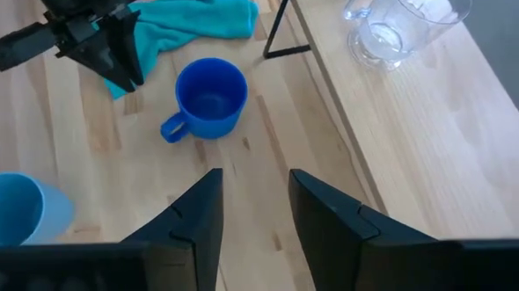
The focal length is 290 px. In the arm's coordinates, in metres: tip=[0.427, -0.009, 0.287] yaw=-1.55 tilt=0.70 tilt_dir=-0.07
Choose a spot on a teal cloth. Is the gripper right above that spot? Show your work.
Teal cloth: at (191, 14)
Spot straight below the gripper: (227, 218)
Offset right in the image: about -0.064 m
Offset up in the image: about 0.306 m
Image right, in the arm's axes = (cos(yaw), sin(yaw)) = (cos(-1.55), sin(-1.55)) = (0.021, -1.000)
Image up, in the arm's axes = (-sin(yaw), cos(yaw)) = (1.000, 0.021)
Move = offset right * image right + offset up * image up = -0.064 * (0.021, -1.000) + 0.306 * (1.000, 0.021) = (0.305, 0.070) m
New position = tip + move = (0.427, -0.009) + (0.305, 0.070) = (0.732, 0.061) m
Length of the move = sqrt(0.305^2 + 0.070^2) = 0.313 m
Lined up (within 0.02 m)? 0.313 >= 0.02, so no
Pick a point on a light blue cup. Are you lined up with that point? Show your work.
Light blue cup: at (13, 210)
Spot straight below the gripper: (227, 218)
Offset right in the image: about -0.248 m
Offset up in the image: about 0.003 m
Image right, in the arm's axes = (cos(yaw), sin(yaw)) = (cos(-1.55), sin(-1.55)) = (0.021, -1.000)
Image up, in the arm's axes = (-sin(yaw), cos(yaw)) = (1.000, 0.021)
Move = offset right * image right + offset up * image up = -0.248 * (0.021, -1.000) + 0.003 * (1.000, 0.021) = (-0.002, 0.248) m
New position = tip + move = (0.427, -0.009) + (-0.002, 0.248) = (0.425, 0.239) m
Length of the move = sqrt((-0.002)^2 + 0.248^2) = 0.248 m
Lined up (within 0.02 m)? 0.248 >= 0.02, so no
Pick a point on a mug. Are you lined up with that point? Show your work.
Mug: at (422, 2)
Spot straight below the gripper: (227, 218)
Offset right in the image: about 0.190 m
Offset up in the image: about 0.206 m
Image right, in the arm's axes = (cos(yaw), sin(yaw)) = (cos(-1.55), sin(-1.55)) = (0.021, -1.000)
Image up, in the arm's axes = (-sin(yaw), cos(yaw)) = (1.000, 0.021)
Move = offset right * image right + offset up * image up = 0.190 * (0.021, -1.000) + 0.206 * (1.000, 0.021) = (0.210, -0.186) m
New position = tip + move = (0.427, -0.009) + (0.210, -0.186) = (0.637, -0.195) m
Length of the move = sqrt(0.210^2 + (-0.186)^2) = 0.281 m
Lined up (within 0.02 m)? 0.281 >= 0.02, so no
